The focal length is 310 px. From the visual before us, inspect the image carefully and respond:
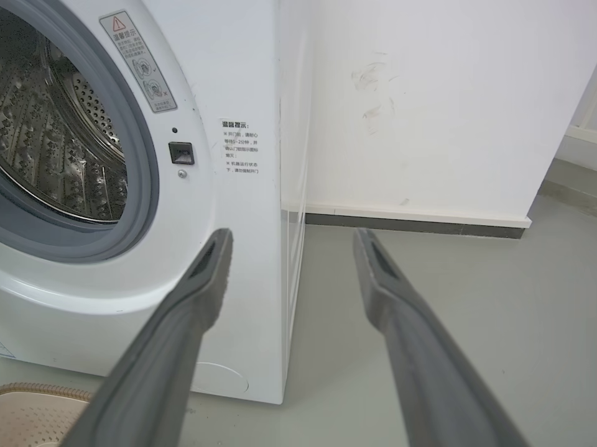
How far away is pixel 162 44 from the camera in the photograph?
0.24 metres

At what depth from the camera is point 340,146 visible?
0.87m

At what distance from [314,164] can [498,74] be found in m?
0.49

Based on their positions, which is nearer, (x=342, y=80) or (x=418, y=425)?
(x=418, y=425)

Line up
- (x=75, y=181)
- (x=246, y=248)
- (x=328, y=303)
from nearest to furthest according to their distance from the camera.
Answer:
(x=246, y=248)
(x=75, y=181)
(x=328, y=303)

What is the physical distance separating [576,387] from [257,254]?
69.9 centimetres

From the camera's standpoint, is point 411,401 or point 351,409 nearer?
point 411,401

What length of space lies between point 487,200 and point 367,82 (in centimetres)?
49.6

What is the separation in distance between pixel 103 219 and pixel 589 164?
1.62 metres

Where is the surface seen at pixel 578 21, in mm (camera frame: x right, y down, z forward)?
(606, -437, 640)

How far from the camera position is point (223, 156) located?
269mm

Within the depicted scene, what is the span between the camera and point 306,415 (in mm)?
547

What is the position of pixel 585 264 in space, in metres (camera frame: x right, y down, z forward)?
(0.820, 0.117, 0.876)

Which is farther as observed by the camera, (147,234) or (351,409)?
(351,409)

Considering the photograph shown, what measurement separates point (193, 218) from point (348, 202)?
696mm

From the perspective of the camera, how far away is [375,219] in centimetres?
98.8

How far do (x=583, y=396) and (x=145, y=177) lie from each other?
2.751ft

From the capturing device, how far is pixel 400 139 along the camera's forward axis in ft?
2.75

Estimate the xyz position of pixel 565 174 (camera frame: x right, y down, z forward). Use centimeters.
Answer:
(105.0, -19.2, 120.8)

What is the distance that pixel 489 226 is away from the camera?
94.8 centimetres

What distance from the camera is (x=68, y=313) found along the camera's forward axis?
1.447ft

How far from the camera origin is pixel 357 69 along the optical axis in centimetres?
75.3

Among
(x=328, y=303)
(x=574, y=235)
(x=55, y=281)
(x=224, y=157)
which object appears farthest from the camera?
(x=574, y=235)
